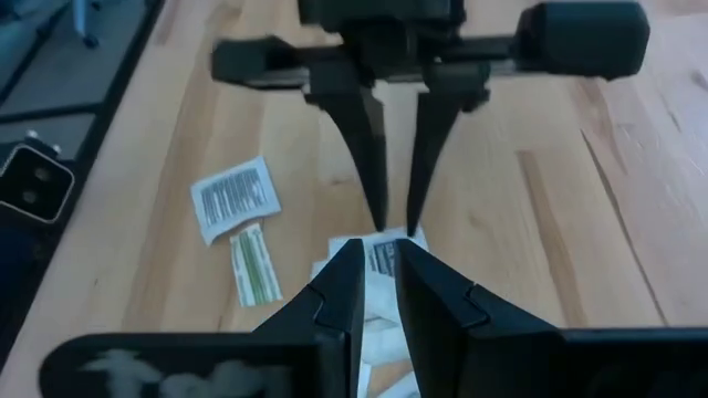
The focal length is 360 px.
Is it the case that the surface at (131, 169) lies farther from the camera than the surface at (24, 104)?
no
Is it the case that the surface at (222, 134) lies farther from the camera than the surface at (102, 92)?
no
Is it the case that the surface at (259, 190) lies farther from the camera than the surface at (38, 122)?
no
